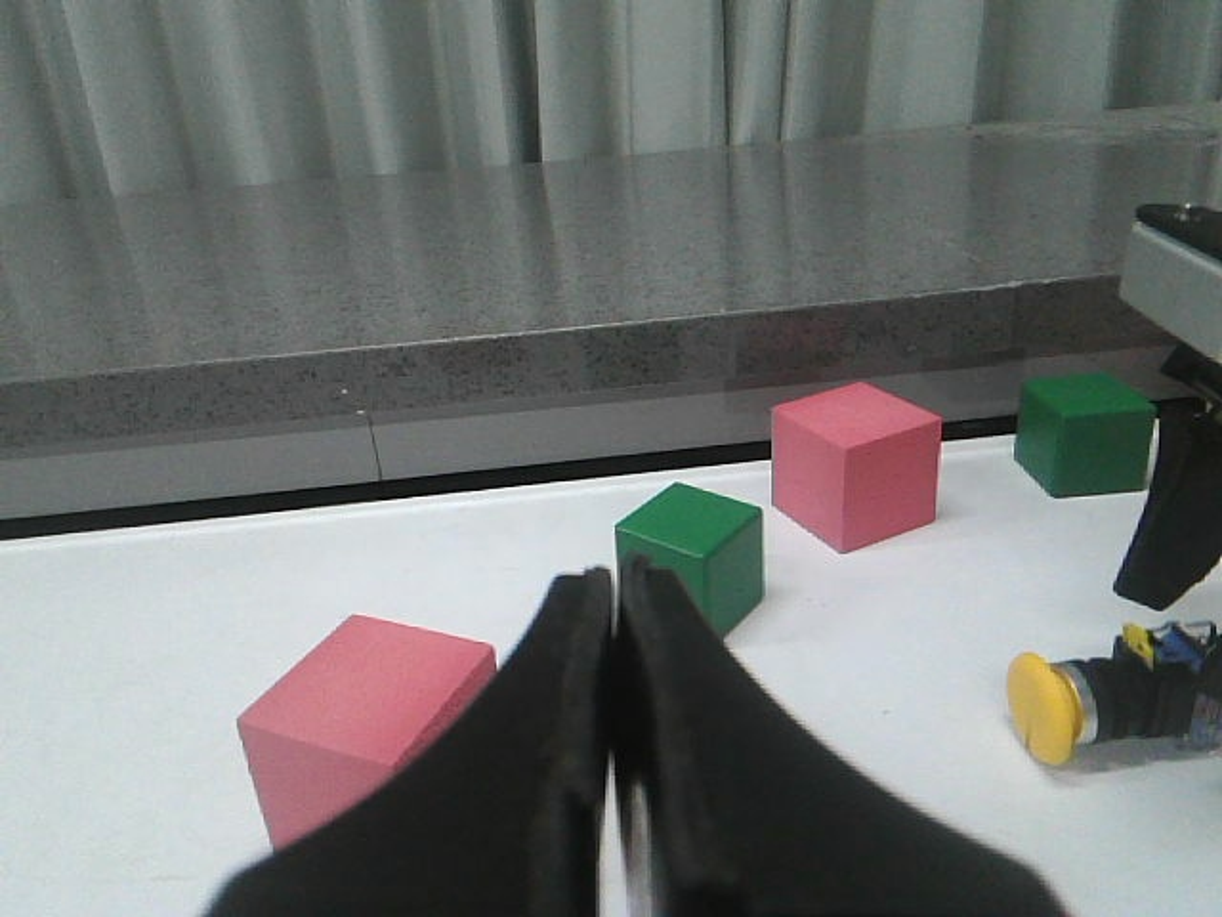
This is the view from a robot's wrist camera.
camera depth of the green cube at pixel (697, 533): 40.4 centimetres.
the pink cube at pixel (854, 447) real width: 8.2 centimetres.
